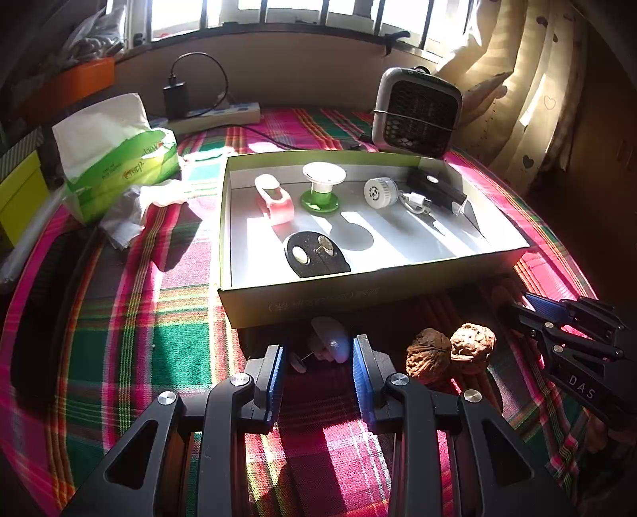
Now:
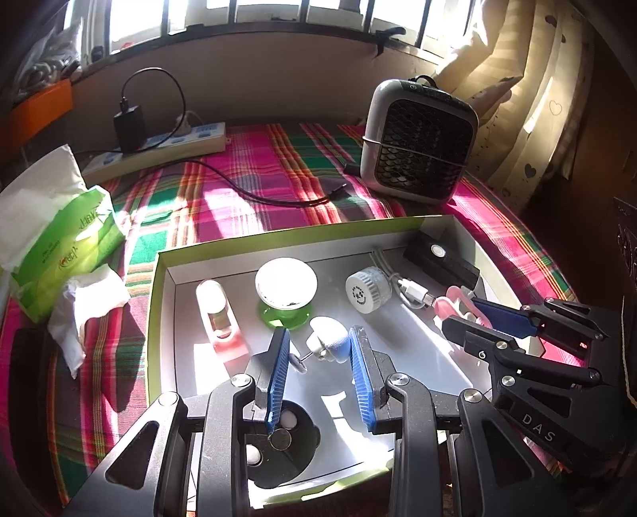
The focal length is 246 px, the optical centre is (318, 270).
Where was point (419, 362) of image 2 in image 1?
[423, 245]
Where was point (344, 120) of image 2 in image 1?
[358, 109]
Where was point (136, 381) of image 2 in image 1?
[190, 246]
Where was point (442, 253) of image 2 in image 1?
[436, 181]
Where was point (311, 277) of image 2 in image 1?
[341, 171]
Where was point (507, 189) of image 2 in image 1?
[507, 179]
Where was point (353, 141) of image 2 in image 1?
[365, 123]
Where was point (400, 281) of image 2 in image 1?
[404, 194]
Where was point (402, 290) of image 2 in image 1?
[406, 200]
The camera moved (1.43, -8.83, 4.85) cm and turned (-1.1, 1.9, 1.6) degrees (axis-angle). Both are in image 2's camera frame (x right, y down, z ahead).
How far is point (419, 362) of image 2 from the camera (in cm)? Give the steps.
Same point in image 1: (423, 245)
Lens distortion: too large to triangulate
Depth by eye: about 14.4 cm
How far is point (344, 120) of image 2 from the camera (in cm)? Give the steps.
Same point in image 1: (358, 109)
Lens distortion: too large to triangulate
Depth by eye: about 46.3 cm
